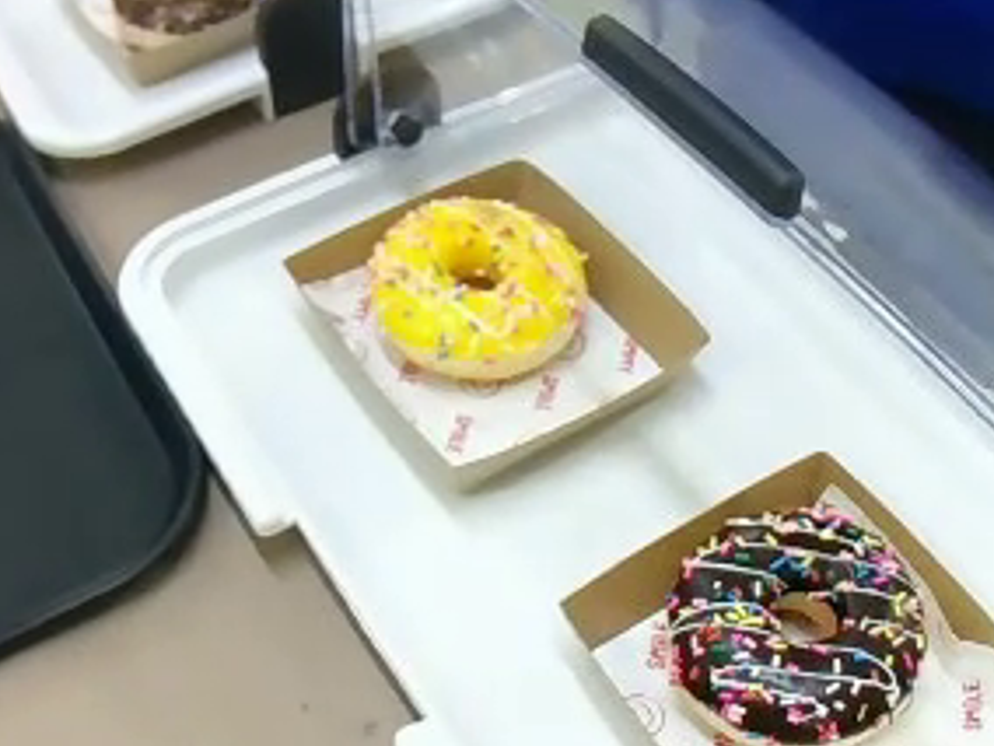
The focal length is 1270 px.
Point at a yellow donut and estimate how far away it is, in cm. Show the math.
Pixel: (481, 281)
Edge pixels: (376, 290), (586, 290)
Span in pixels = 586 − 376 = 210 px
Actual span ≈ 8.9 cm
Distance from the camera = focal length × actual span ÷ span in pixels = 1270 × 8.9 ÷ 210 = 53.8 cm
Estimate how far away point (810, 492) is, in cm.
47.2
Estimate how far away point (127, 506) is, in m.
0.513
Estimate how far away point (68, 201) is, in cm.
63.9
